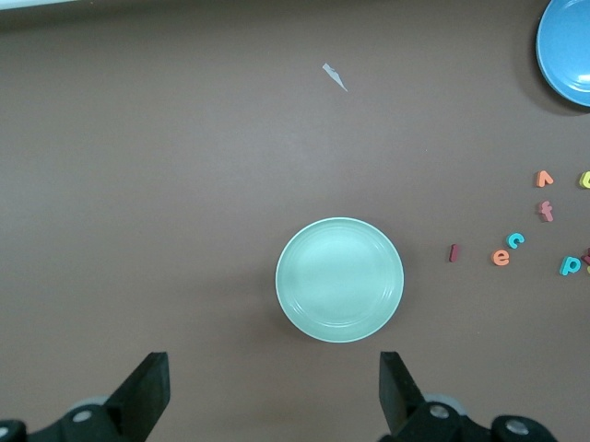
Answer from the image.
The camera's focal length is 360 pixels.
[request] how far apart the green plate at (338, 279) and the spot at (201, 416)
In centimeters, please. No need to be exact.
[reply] 33
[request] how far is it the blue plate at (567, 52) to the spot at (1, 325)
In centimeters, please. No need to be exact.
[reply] 100
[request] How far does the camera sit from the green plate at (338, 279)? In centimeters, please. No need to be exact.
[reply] 57
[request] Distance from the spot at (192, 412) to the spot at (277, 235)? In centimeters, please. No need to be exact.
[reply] 33
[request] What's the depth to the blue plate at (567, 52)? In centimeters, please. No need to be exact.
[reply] 54
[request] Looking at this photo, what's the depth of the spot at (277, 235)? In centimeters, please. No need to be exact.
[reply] 57
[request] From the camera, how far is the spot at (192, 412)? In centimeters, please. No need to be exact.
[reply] 59
